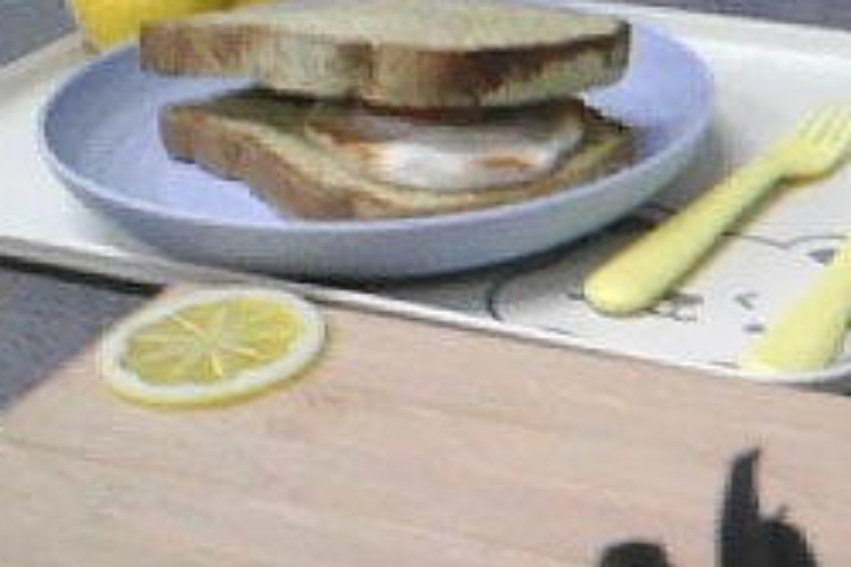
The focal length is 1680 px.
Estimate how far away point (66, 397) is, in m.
0.432
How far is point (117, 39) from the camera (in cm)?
65.8
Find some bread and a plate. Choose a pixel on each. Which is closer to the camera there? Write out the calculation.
Bread: at (425, 52), depth ≈ 49.6 cm
Plate: at (107, 155), depth ≈ 56.0 cm
Depths: 49.6 < 56.0
Closer: bread
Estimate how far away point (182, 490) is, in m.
0.396
